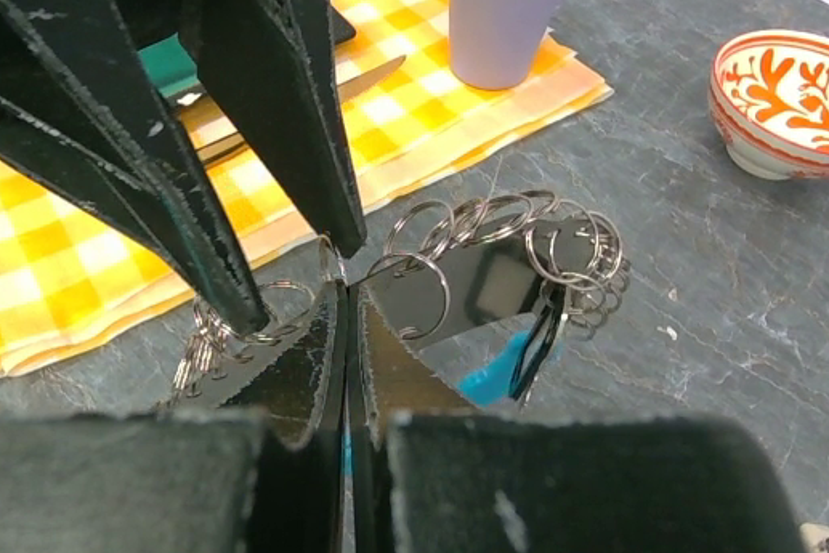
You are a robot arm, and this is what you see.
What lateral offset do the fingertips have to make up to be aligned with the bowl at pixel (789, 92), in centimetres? Roughly 29.8 centimetres right.
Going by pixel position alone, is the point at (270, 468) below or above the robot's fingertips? In the picture, the point at (270, 468) is below the robot's fingertips.
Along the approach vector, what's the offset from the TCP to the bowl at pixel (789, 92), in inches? 10.0 inches in the pointing direction.
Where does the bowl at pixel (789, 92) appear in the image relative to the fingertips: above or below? The bowl at pixel (789, 92) appears above the fingertips in the image.
